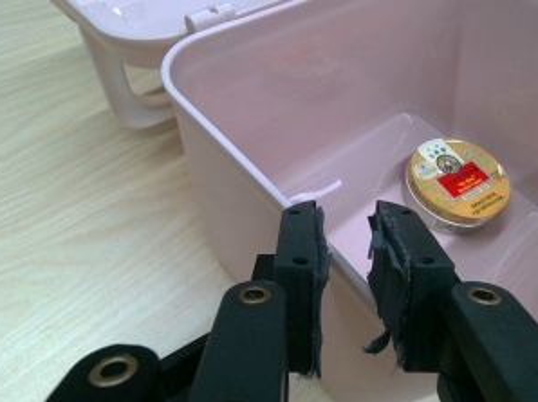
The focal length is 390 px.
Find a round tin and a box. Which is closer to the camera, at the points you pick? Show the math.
Round tin: pixel (455, 179), depth: about 26.1 cm
Box: pixel (313, 89), depth: about 23.5 cm
Comparison: 23.5 < 26.1
Closer to the camera: box
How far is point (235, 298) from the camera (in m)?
0.07
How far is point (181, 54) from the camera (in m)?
0.16
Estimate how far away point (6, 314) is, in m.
0.21
